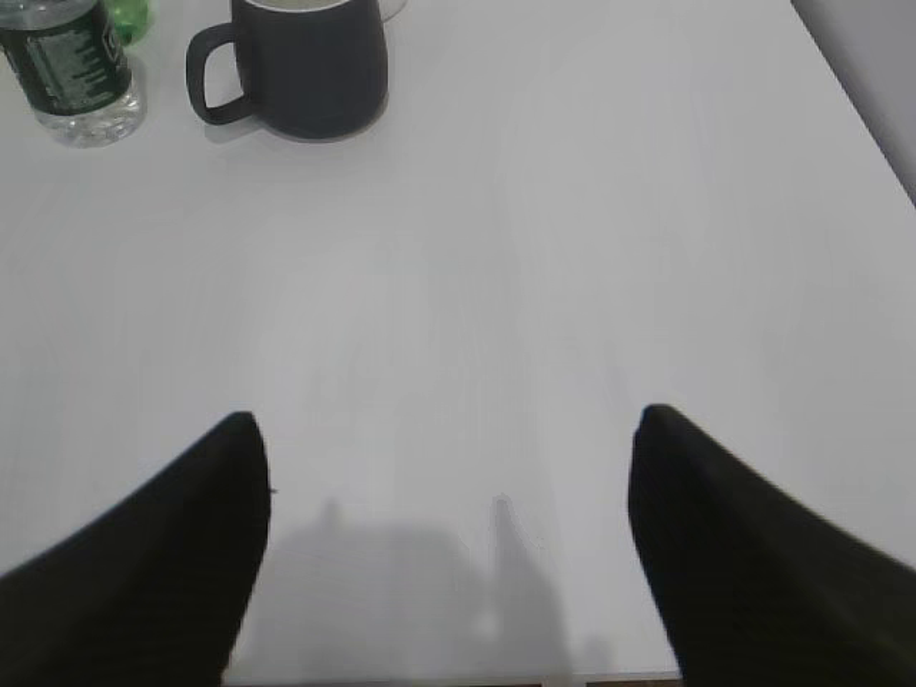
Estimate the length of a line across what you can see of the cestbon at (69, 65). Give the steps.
Actual size ≈ 5.8 cm
Endpoints: (21, 87), (122, 43)
Size in the image = sqrt((122 - 21)^2 + (87 - 43)^2) = 110 px
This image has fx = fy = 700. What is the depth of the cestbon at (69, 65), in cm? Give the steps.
Depth = focal length * actual size / size in the image = 700 * 5.8 / 110 = 36.9 cm
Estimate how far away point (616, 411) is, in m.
0.32
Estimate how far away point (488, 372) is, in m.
0.33
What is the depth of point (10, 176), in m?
0.40
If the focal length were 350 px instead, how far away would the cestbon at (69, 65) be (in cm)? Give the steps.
Depth = focal length * actual size / size in the image = 350 * 5.8 / 110 = 18.5 cm
